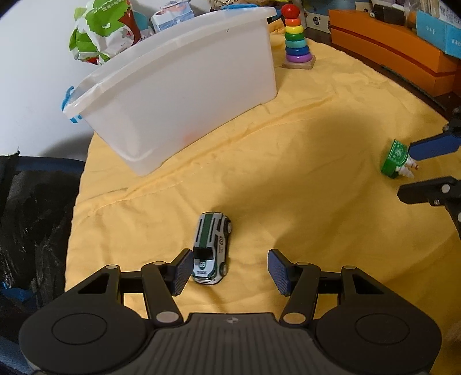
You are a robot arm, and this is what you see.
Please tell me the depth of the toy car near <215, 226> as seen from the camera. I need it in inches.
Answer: Around 6.9 in
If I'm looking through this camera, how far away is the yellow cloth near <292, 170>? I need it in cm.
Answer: Around 20.7 cm
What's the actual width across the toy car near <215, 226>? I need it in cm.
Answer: Around 2.8 cm
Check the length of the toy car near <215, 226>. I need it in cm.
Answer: Around 6.0 cm
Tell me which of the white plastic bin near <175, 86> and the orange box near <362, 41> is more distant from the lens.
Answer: The orange box
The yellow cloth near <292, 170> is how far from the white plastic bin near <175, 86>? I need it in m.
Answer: Around 0.151 m
